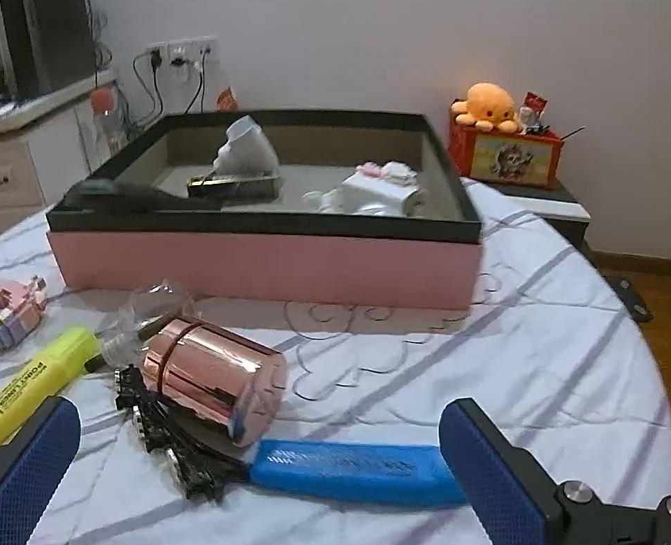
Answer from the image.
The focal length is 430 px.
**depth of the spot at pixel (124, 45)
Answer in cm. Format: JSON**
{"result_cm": 114.1}

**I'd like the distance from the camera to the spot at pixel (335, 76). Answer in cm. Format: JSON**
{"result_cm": 122.2}

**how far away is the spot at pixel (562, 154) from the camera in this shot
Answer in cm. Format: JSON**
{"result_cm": 132.2}

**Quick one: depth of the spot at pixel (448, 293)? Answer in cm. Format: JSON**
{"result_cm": 25.1}

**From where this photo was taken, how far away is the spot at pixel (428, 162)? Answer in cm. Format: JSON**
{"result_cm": 38.9}

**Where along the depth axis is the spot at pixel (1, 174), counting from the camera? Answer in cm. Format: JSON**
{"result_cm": 83.6}

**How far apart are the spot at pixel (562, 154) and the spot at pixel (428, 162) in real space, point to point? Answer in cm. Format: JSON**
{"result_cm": 121.6}

